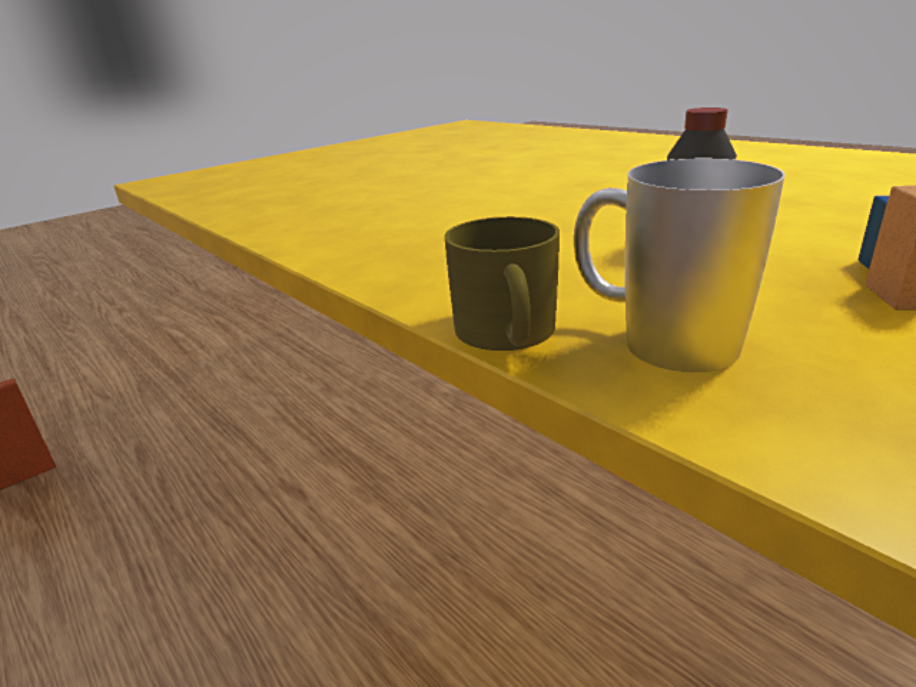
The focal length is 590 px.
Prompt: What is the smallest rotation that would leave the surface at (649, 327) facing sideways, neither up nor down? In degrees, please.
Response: 5°

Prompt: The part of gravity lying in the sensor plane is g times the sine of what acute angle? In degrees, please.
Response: 63°

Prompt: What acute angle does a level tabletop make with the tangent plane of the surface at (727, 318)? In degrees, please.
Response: 86°

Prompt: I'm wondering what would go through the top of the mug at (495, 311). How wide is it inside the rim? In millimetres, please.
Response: 66 millimetres

